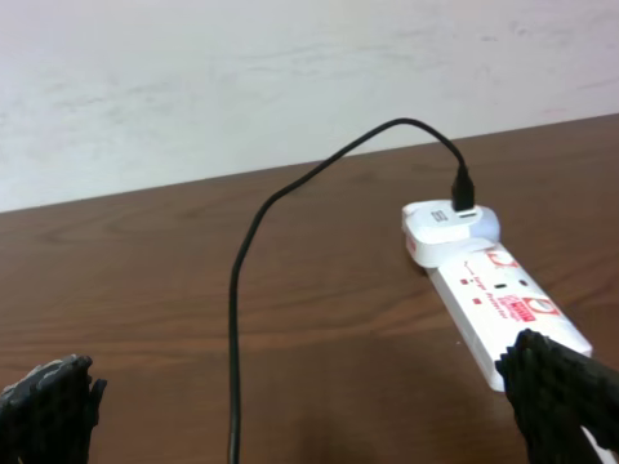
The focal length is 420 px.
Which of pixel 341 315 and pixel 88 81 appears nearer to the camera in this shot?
pixel 341 315

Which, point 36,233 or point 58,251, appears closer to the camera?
point 58,251

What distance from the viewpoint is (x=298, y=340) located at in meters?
0.327

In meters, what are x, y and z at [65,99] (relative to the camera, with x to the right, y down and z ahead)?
(-0.334, -0.181, 0.549)

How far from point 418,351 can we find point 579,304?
0.424 ft

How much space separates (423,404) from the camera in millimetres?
270

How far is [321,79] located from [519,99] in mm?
283

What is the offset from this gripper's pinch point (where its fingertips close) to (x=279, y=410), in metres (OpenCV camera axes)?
(-0.014, 0.085, 0.183)

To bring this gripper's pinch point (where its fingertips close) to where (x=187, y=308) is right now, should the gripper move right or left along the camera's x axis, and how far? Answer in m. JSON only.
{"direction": "left", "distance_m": 0.105}

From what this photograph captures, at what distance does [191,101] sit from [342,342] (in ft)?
1.331

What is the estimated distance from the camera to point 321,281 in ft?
1.268

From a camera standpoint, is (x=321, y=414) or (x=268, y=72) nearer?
(x=321, y=414)

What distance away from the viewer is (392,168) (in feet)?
1.883

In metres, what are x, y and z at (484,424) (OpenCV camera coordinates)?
(0.103, 0.114, 0.253)

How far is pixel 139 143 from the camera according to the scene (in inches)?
23.19

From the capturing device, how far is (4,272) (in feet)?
1.543

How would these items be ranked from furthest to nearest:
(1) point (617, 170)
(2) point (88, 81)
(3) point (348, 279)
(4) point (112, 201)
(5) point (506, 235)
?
(4) point (112, 201) → (2) point (88, 81) → (1) point (617, 170) → (5) point (506, 235) → (3) point (348, 279)

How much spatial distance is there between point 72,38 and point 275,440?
0.535m

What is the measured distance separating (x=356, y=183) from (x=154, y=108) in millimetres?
297

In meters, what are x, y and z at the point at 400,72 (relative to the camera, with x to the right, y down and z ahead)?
(0.123, -0.216, 0.574)

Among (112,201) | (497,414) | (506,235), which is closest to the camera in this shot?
(497,414)

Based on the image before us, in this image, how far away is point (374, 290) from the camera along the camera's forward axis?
36.7 cm

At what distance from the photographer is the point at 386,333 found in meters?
0.325

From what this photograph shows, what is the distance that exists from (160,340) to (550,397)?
322 millimetres

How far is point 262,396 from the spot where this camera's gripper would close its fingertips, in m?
0.211

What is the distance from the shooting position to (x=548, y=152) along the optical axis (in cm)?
55.2

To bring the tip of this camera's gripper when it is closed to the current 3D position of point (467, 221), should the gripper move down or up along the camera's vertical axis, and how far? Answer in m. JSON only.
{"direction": "up", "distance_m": 0.043}
